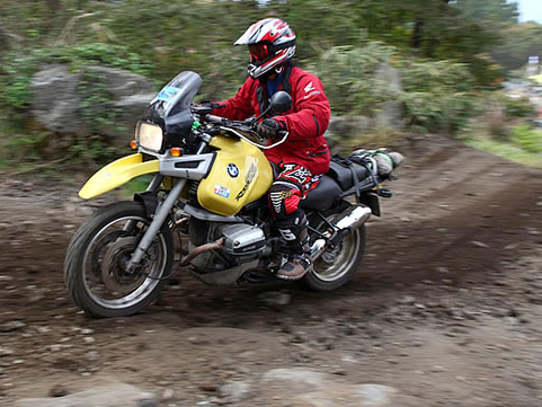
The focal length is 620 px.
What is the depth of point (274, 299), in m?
4.844
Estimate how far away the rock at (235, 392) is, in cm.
335.9
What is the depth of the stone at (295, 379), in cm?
350.2
